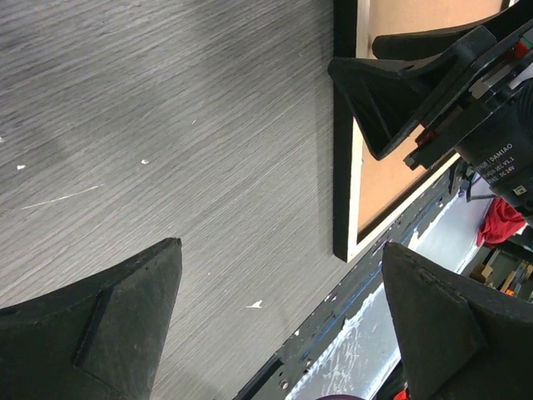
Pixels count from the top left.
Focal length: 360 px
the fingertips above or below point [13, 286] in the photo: above
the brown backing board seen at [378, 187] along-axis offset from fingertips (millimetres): 189
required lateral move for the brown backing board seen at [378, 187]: right
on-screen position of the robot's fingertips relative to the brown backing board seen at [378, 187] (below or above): below
